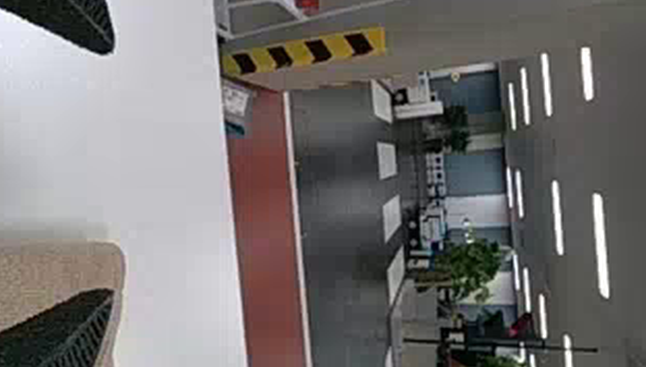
- What's the distance to point (586,102) from the camera position?
- 5.97 m
- What's the distance to point (630,187) from the camera position?
- 4.71 m
- What's the distance to point (582,25) from the camera position?
- 2.00 m
- What's the distance to point (350,11) from the camera position?
- 1.99 m
- What's the distance to point (247,158) from the camera position?
- 2.62 m
- What's the distance to point (38,54) from the camera position?
- 0.27 m
- depth of point (334,326)
- 4.05 m
